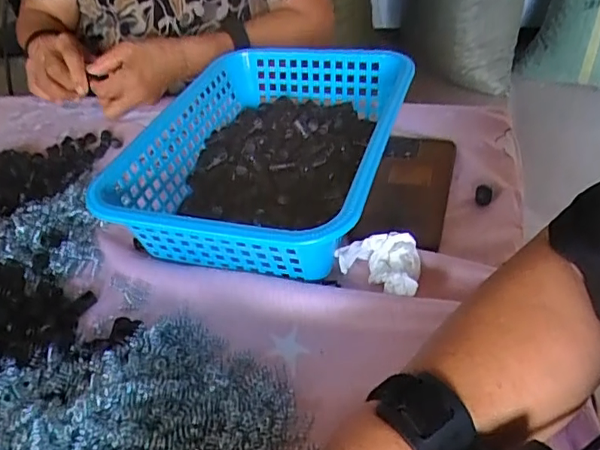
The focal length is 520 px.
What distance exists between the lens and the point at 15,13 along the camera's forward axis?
2.805ft

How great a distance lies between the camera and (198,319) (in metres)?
0.397

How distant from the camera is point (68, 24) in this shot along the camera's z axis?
853mm

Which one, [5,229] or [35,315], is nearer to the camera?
[35,315]

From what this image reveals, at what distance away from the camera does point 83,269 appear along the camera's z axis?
0.459 metres

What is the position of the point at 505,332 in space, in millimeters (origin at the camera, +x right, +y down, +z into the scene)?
(115, 60, 293)

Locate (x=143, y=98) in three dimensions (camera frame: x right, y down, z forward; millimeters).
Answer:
(-199, -160, 664)

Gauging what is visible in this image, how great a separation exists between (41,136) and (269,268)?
16.53 inches

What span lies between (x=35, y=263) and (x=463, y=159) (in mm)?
405

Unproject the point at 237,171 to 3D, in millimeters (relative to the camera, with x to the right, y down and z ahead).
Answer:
(-58, -50, 488)

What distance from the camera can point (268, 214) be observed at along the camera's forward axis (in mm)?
474

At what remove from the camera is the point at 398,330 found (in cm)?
37.1

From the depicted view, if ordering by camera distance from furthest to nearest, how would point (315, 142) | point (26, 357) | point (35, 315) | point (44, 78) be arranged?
point (44, 78)
point (315, 142)
point (35, 315)
point (26, 357)

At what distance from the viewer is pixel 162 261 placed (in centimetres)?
44.6

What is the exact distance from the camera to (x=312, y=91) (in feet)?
1.968

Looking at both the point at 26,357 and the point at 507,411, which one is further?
the point at 26,357

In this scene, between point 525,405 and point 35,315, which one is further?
point 35,315

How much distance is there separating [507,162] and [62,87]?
53.0 cm

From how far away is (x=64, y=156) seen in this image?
0.594 m

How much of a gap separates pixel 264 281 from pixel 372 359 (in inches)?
4.05

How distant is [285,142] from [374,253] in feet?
0.514

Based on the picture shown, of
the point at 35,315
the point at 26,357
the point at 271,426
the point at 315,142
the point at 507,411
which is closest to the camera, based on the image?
the point at 507,411

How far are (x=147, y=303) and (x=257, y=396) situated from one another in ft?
0.443
